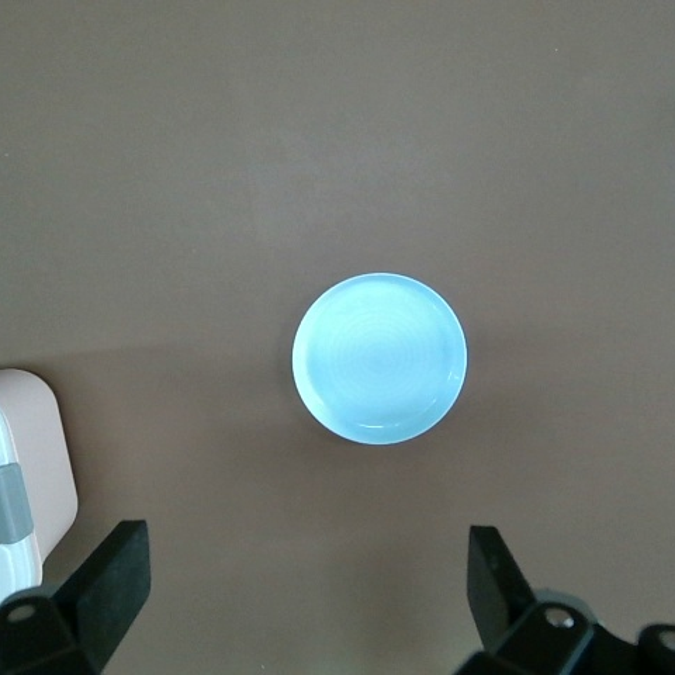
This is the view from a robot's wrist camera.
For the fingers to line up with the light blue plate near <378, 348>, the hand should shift 4.7 cm right.
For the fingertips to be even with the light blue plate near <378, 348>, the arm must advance 42.5 cm.
